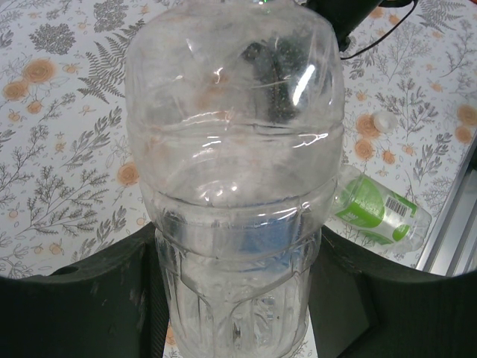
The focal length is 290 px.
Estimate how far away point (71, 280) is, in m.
0.06
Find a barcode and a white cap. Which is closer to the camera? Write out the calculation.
Barcode: pixel (393, 204), depth: about 34.2 cm
White cap: pixel (384, 119), depth: about 44.8 cm
Comparison: 34.2 < 44.8
Answer: barcode
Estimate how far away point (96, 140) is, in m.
0.39
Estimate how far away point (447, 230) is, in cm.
40.4
